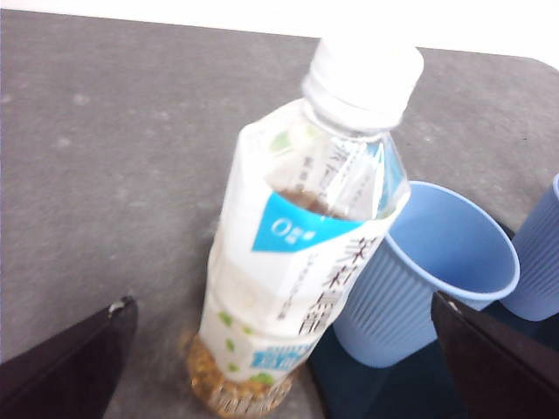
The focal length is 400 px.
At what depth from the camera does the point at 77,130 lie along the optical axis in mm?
379

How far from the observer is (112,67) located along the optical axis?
470 mm

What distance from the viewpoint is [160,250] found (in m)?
0.306

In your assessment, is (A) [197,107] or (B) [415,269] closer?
(B) [415,269]

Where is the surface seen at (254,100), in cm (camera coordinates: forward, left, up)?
(49.8, 3.9, 13.7)

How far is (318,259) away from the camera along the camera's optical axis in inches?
5.23

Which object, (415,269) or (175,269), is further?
(175,269)

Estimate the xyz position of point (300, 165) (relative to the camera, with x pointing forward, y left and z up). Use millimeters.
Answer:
(126, -4, 14)

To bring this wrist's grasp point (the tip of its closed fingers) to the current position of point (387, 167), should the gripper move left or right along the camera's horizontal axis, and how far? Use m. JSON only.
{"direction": "right", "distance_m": 0.033}

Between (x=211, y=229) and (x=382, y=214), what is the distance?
223 millimetres

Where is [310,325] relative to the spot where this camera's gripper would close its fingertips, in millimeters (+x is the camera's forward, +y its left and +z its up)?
(42, -9, -18)

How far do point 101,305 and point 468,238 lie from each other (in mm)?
243

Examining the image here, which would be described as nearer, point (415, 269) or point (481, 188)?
point (415, 269)

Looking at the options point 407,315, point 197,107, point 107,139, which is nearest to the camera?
point 407,315

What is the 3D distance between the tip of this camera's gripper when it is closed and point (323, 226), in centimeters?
2.7

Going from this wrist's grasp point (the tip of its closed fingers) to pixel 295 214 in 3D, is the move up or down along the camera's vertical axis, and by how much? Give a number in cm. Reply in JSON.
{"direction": "up", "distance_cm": 2.8}

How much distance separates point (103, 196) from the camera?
0.330m

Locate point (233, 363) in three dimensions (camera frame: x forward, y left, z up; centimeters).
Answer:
(19.2, 2.5, -7.4)

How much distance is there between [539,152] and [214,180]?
19.47 inches

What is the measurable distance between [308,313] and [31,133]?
33.4 cm

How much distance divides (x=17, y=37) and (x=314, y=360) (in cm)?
49.2

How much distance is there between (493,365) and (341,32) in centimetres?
9.8

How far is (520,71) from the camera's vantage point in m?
0.838

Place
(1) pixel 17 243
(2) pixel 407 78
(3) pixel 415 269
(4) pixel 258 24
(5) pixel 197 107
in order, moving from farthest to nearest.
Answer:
(4) pixel 258 24 > (5) pixel 197 107 > (1) pixel 17 243 > (3) pixel 415 269 > (2) pixel 407 78

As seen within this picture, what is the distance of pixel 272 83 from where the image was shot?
1.775 feet

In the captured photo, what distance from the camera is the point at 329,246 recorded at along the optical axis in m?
0.129

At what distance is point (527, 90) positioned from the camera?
30.14 inches
